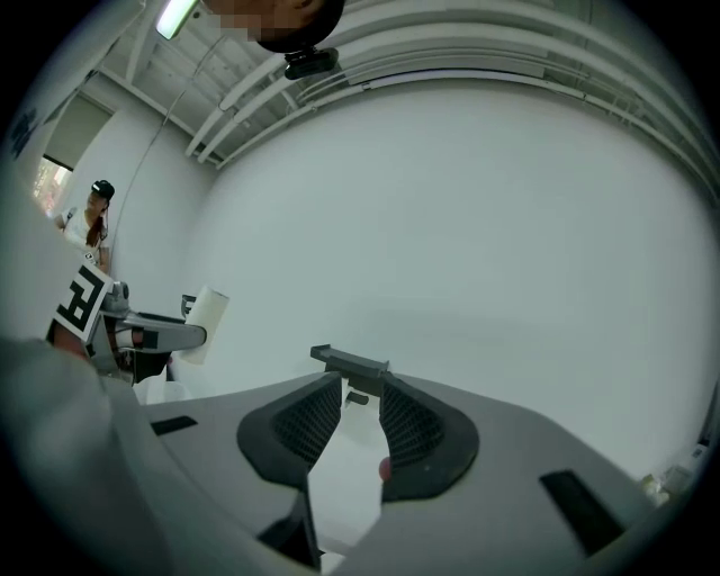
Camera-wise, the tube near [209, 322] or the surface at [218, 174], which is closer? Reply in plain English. The tube near [209, 322] is closer.
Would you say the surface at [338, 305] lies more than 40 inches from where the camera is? No.
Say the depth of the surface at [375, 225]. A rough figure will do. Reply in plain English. That's 19 inches.
